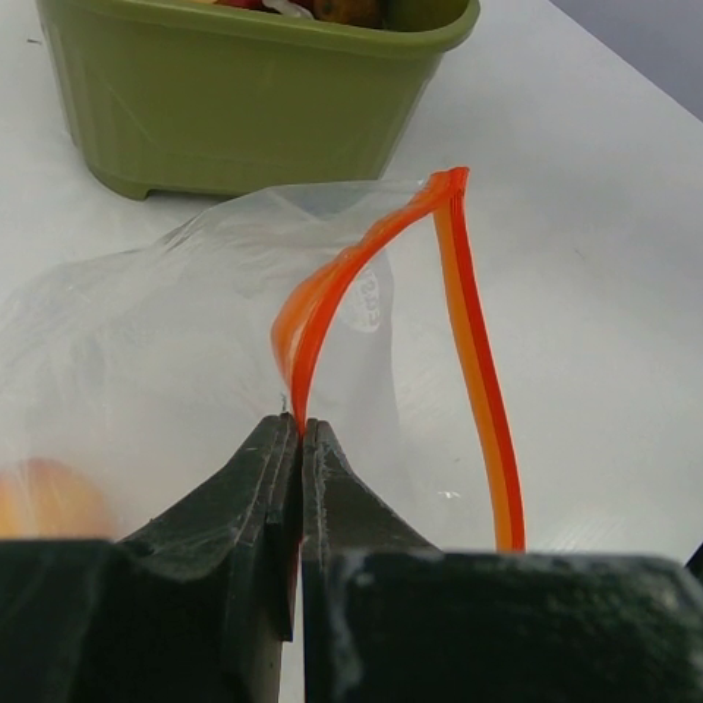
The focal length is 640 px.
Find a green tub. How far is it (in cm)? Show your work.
Pixel: (229, 101)
Opposite edges: (63, 99), (416, 99)
Apparent size = 416 - 63 = 353 px
Actual size ≈ 22.7 cm
Depth = focal length × actual size / apparent size = 640 × 22.7 / 353 = 41.2 cm
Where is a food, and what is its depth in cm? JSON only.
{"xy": [35, 501], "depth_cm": 34.3}
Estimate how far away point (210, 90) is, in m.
0.372
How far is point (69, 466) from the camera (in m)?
0.360
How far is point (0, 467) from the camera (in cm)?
34.9
